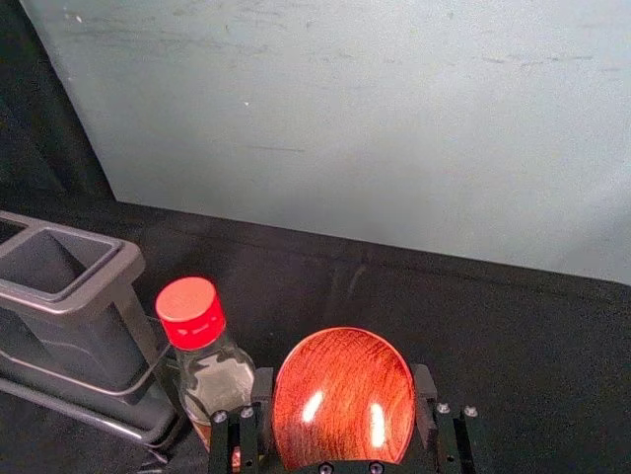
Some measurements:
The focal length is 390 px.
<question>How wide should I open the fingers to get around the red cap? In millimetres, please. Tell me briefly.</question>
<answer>Maybe 27 mm.</answer>
